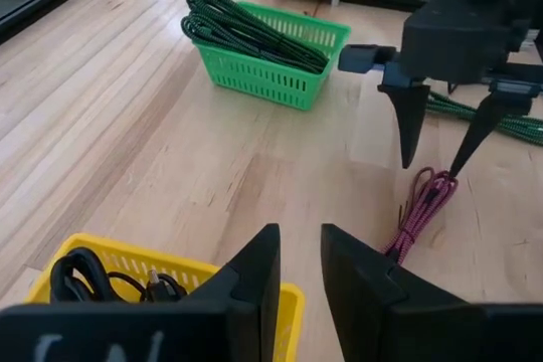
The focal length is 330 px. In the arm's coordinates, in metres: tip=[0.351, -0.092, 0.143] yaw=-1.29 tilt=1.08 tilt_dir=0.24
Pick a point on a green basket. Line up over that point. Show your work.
Green basket: at (281, 83)
Where the gripper would land: (272, 355)
Offset right in the picture ≈ 0.005 m
Offset up in the picture ≈ 0.256 m
Picture right, in the arm's axes = (cos(yaw), sin(yaw)) = (cos(-1.29), sin(-1.29)) = (0.277, -0.961)
Picture up, in the arm's axes = (-sin(yaw), cos(yaw)) = (0.961, 0.277)
Move = offset right × picture right + offset up × picture up = 0.005 × (0.277, -0.961) + 0.256 × (0.961, 0.277) = (0.247, 0.066) m
Goal = tip + move = (0.351, -0.092) + (0.247, 0.066) = (0.598, -0.026) m
Length of the move = √(0.247² + 0.066²) = 0.256 m
Lined up to begin with (within 0.02 m)? 0.256 ≥ 0.02, so no
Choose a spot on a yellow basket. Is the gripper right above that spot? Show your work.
Yellow basket: at (128, 259)
Where the gripper would land: (272, 355)
Offset right in the picture ≈ -0.095 m
Offset up in the picture ≈ 0.041 m
Picture right, in the arm's axes = (cos(yaw), sin(yaw)) = (cos(-1.29), sin(-1.29)) = (0.277, -0.961)
Picture up, in the arm's axes = (-sin(yaw), cos(yaw)) = (0.961, 0.277)
Move = offset right × picture right + offset up × picture up = -0.095 × (0.277, -0.961) + 0.041 × (0.961, 0.277) = (0.013, 0.103) m
Goal = tip + move = (0.351, -0.092) + (0.013, 0.103) = (0.364, 0.011) m
Length of the move = √(0.013² + 0.103²) = 0.104 m
Lined up (within 0.02 m)? 0.104 ≥ 0.02, so no
